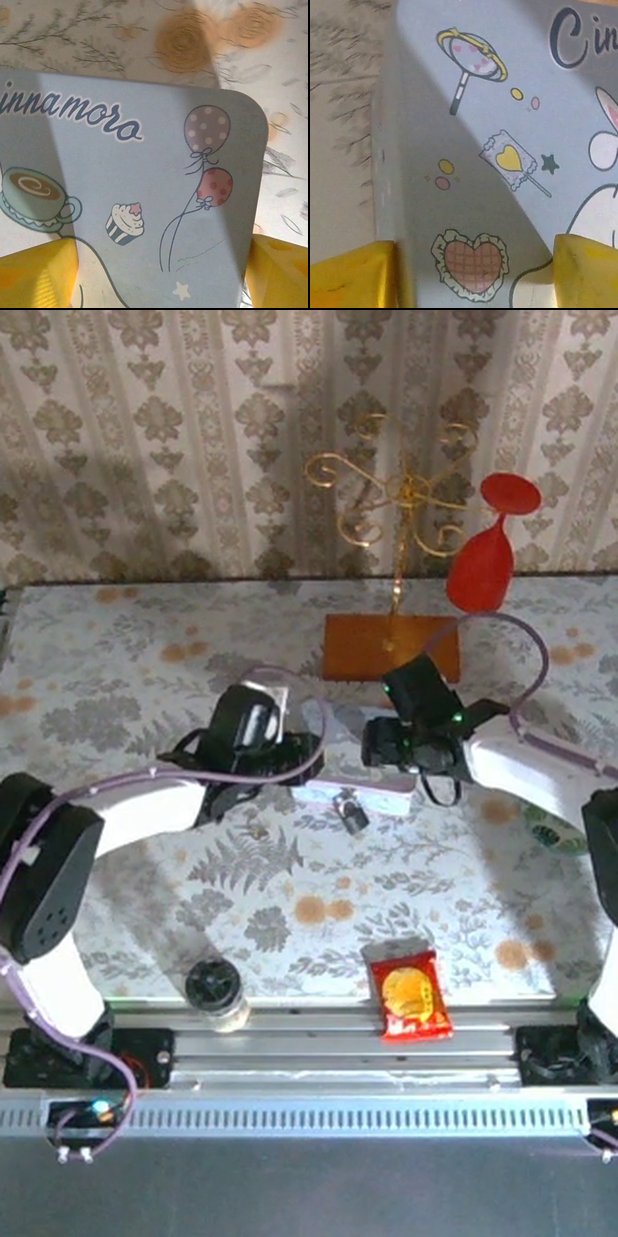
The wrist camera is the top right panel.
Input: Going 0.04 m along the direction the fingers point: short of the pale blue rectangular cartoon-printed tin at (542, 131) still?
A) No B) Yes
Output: A
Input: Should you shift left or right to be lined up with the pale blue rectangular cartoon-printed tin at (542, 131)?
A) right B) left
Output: A
